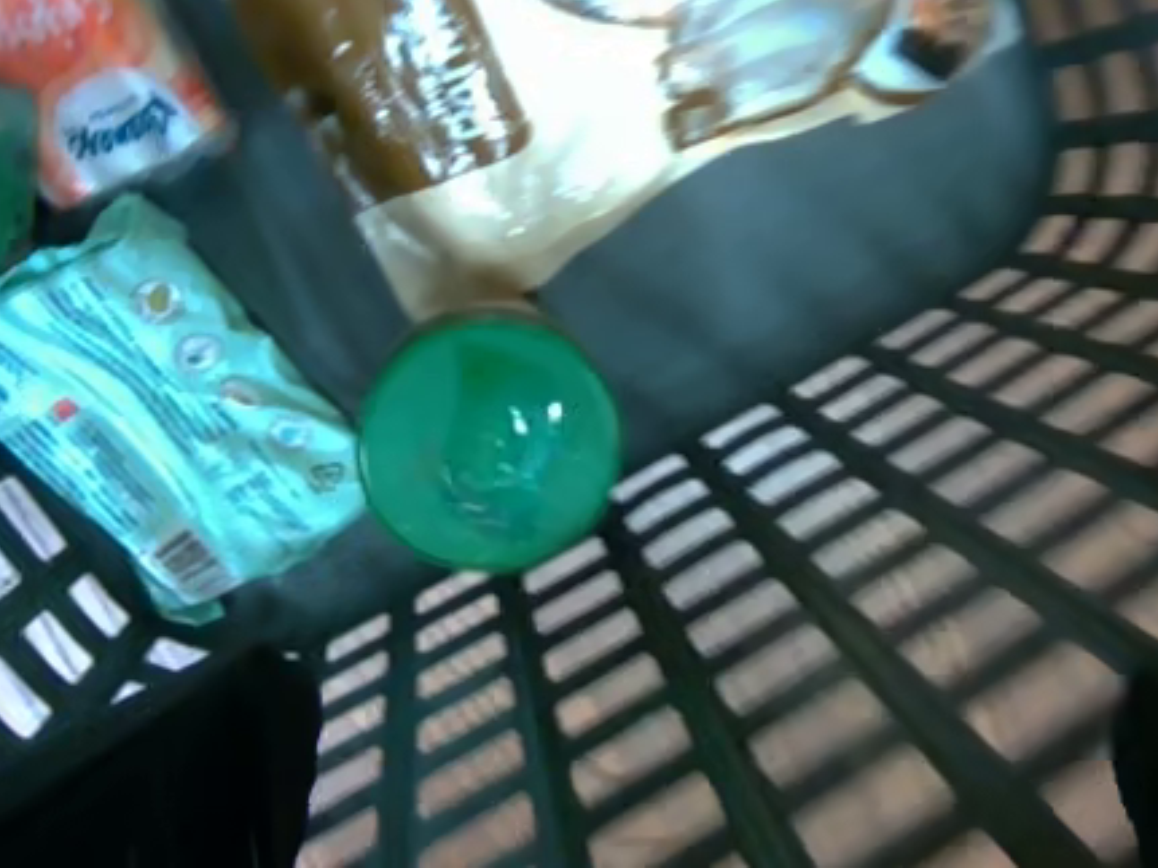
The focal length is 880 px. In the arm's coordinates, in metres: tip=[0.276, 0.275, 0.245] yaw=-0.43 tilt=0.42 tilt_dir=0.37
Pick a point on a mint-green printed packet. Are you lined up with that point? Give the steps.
Mint-green printed packet: pixel (132, 399)
Spot straight below the gripper: (553, 437)
Offset right in the image ≈ -0.112 m
Offset up in the image ≈ 0.004 m
Image right, in the arm's axes = (cos(yaw), sin(yaw)) = (cos(-0.43), sin(-0.43)) = (0.909, -0.417)
Image up, in the arm's axes = (-sin(yaw), cos(yaw)) = (0.417, 0.909)
Move = offset right × image right + offset up × image up = -0.112 × (0.909, -0.417) + 0.004 × (0.417, 0.909) = (-0.100, 0.050) m
New position = tip + move = (0.276, 0.275) + (-0.100, 0.050) = (0.176, 0.325) m
Distance to move = √((-0.100)² + 0.050²) = 0.112 m
Lined up (within 0.02 m)? 0.112 ≥ 0.02, so no
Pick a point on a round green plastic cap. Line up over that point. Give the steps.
Round green plastic cap: pixel (487, 439)
Spot straight below the gripper: (553, 437)
Offset right in the image ≈ -0.016 m
Offset up in the image ≈ 0.001 m
Image right, in the arm's axes = (cos(yaw), sin(yaw)) = (cos(-0.43), sin(-0.43)) = (0.909, -0.417)
Image up, in the arm's axes = (-sin(yaw), cos(yaw)) = (0.417, 0.909)
Move = offset right × image right + offset up × image up = -0.016 × (0.909, -0.417) + 0.001 × (0.417, 0.909) = (-0.014, 0.008) m
New position = tip + move = (0.276, 0.275) + (-0.014, 0.008) = (0.262, 0.283) m
Distance to move = √((-0.014)² + 0.008²) = 0.016 m
Lined up to begin with (within 0.02 m)? 0.016 < 0.02, so yes
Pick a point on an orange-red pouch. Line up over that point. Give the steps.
Orange-red pouch: pixel (81, 22)
Spot straight below the gripper: (553, 437)
Offset right in the image ≈ -0.114 m
Offset up in the image ≈ 0.104 m
Image right, in the arm's axes = (cos(yaw), sin(yaw)) = (cos(-0.43), sin(-0.43)) = (0.909, -0.417)
Image up, in the arm's axes = (-sin(yaw), cos(yaw)) = (0.417, 0.909)
Move = offset right × image right + offset up × image up = -0.114 × (0.909, -0.417) + 0.104 × (0.417, 0.909) = (-0.060, 0.142) m
New position = tip + move = (0.276, 0.275) + (-0.060, 0.142) = (0.216, 0.417) m
Distance to move = √((-0.060)² + 0.142²) = 0.154 m
Lined up to begin with (within 0.02 m)? 0.154 ≥ 0.02, so no
